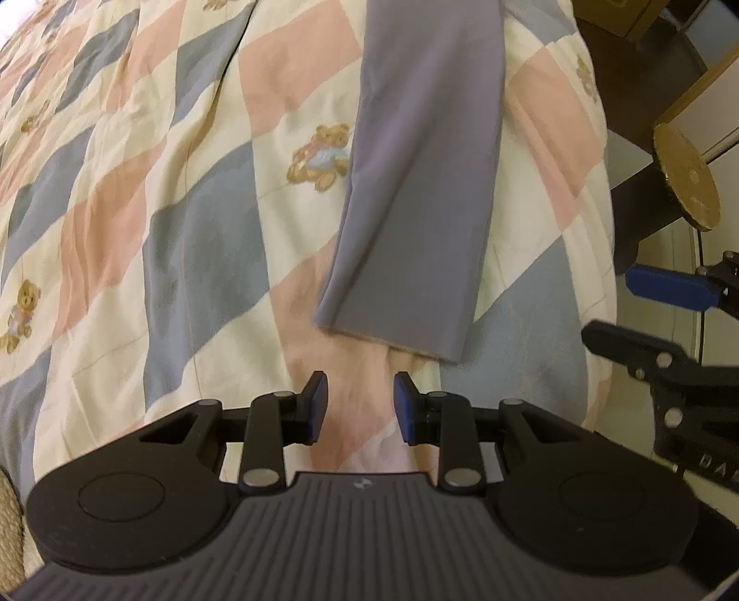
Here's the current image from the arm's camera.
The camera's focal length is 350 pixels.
Question: Looking at this photo, what's the depth of the spot at pixel (353, 329)? (in mm) Just the number.
Answer: 217

Question: Looking at this photo, what's the depth of the spot at pixel (235, 365)? (in mm) Just the number.
Answer: 208

Question: Looking at this photo, what's the depth of the spot at pixel (211, 414)? (in mm) Just the number.
Answer: 90

Question: Looking at this photo, what's the depth of the spot at pixel (560, 436)? (in mm) Just the number.
Answer: 74

Question: Looking at this photo, what's the depth of the spot at pixel (561, 288)? (in mm) Just the number.
Answer: 221

Question: Looking at this photo, what's the depth of the spot at pixel (275, 111)? (in mm) Just the number.
Answer: 271

Question: How far away does the spot at pixel (200, 340) sit from the point where this was shot? (in mm) Just the number.
Answer: 211

